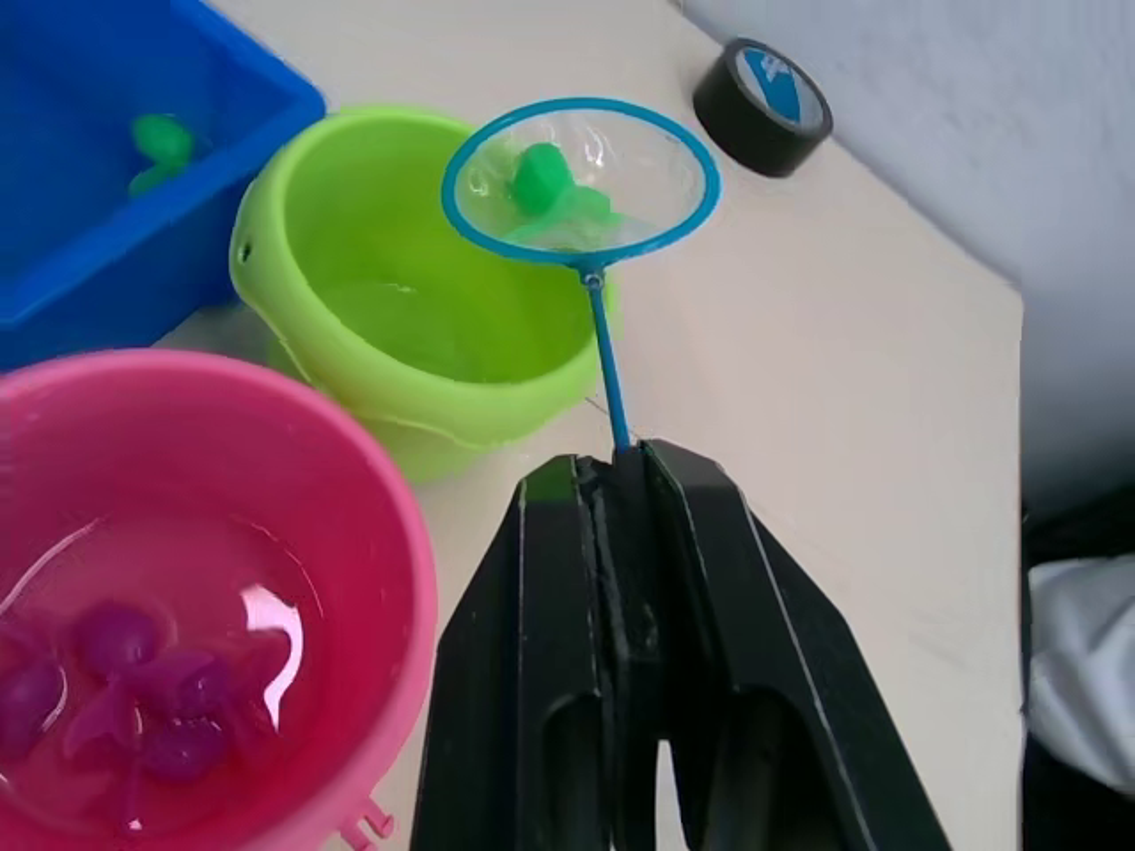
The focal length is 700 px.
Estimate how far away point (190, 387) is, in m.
0.17
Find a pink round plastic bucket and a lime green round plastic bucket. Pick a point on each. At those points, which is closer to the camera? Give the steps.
Pink round plastic bucket: at (195, 587), depth ≈ 20.1 cm
Lime green round plastic bucket: at (419, 302), depth ≈ 28.0 cm
Compare the depths: 20.1 < 28.0
Closer: pink round plastic bucket
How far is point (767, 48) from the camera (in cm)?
50.9
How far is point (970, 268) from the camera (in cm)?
55.2
